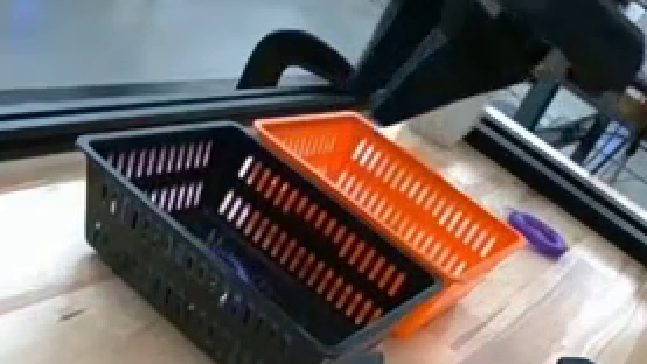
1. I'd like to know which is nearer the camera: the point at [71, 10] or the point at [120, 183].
Pretty sure it's the point at [120, 183].
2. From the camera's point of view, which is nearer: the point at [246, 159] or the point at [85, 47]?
That's the point at [246, 159].
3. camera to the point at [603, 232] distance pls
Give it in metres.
0.732 m from the camera.
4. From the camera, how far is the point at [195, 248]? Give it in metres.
It's 0.323 m away.
